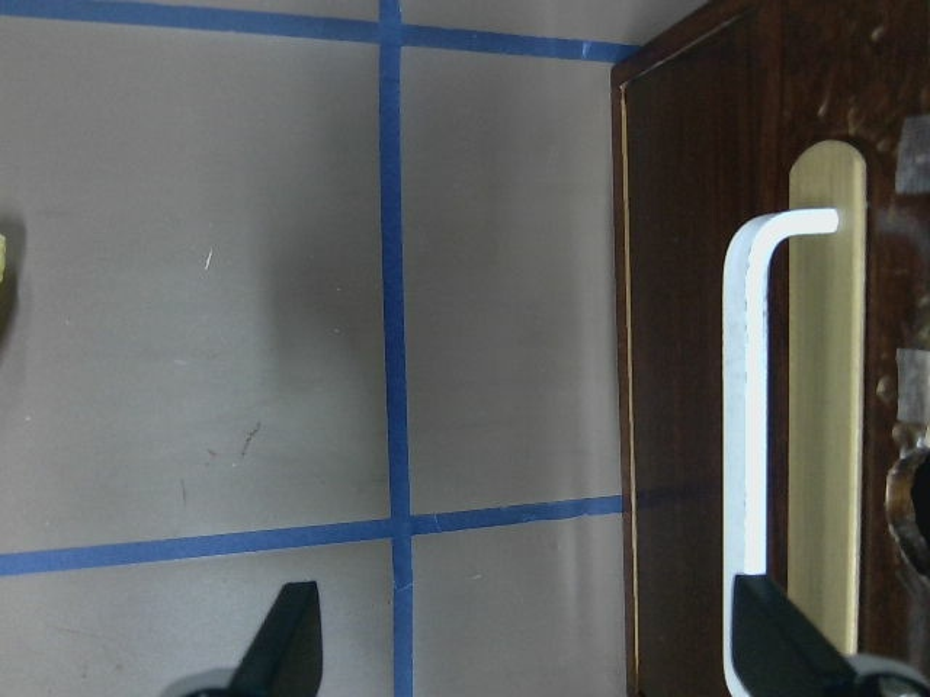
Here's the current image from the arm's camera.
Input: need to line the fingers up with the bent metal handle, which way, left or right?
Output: right
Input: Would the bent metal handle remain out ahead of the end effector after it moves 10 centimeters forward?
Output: no
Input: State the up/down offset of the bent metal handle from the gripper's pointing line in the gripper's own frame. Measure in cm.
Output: 8.4 centimeters up
